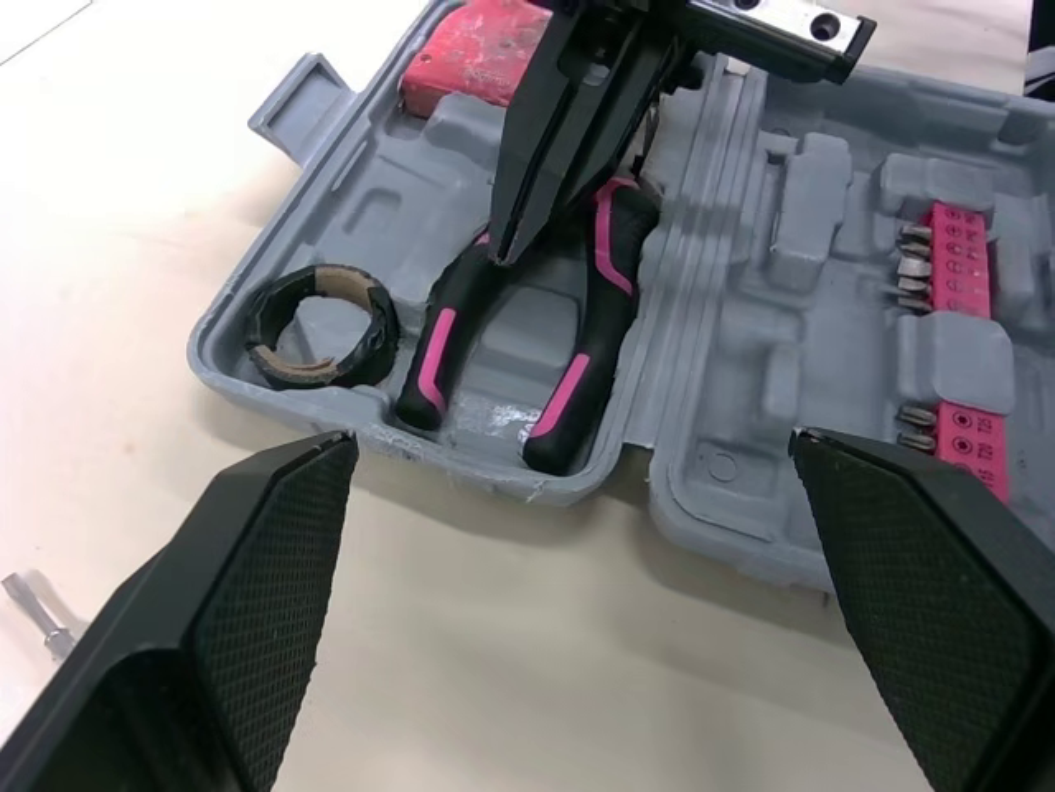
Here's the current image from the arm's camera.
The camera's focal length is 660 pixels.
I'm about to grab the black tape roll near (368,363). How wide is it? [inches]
About 1.7 in.
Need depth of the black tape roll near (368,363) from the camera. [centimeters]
About 18.3 cm.
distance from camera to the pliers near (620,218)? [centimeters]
About 19.7 cm.
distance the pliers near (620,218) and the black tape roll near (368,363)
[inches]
About 3.4 in.
